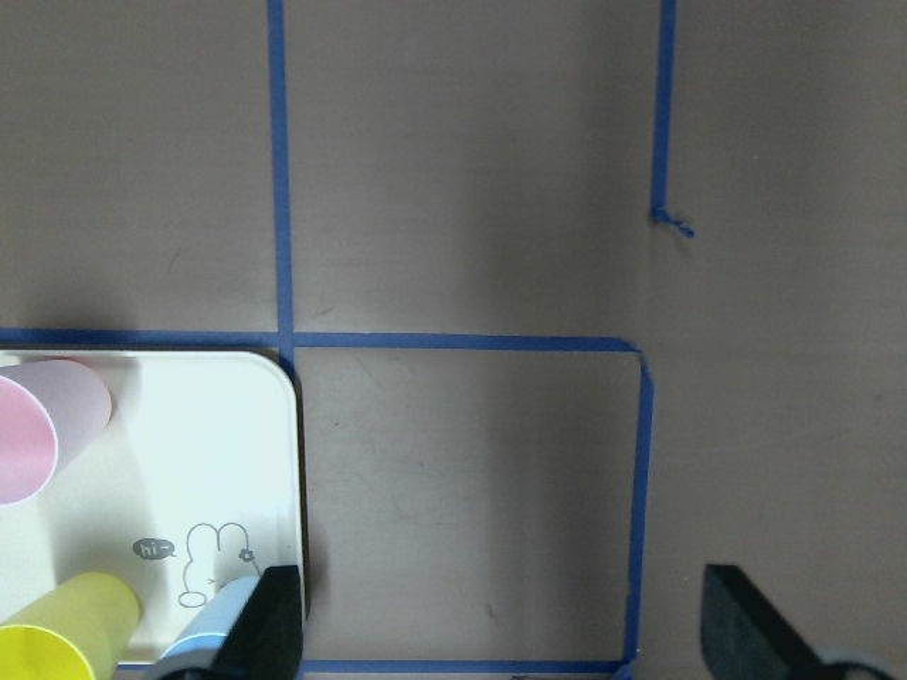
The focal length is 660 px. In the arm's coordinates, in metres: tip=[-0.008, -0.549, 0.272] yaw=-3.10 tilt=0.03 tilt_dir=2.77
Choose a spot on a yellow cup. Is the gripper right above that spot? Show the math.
Yellow cup: at (71, 636)
Spot straight below the gripper: (467, 377)
Error right in the image ~ -0.230 m
Error up in the image ~ -0.130 m
Image right, in the arm's axes = (cos(yaw), sin(yaw)) = (cos(-3.10), sin(-3.10)) = (-0.999, -0.042)
Image up, in the arm's axes = (-sin(yaw), cos(yaw)) = (0.042, -0.999)
Move = error right * image right + error up * image up = -0.230 * (-0.999, -0.042) + (-0.130) * (0.042, -0.999) = (0.224, 0.140) m
New position = tip + move = (-0.008, -0.549) + (0.224, 0.140) = (0.216, -0.409) m
Distance to move = sqrt(0.224**2 + 0.140**2) = 0.264 m
Lined up (within 0.02 m)? 0.264 >= 0.02, so no
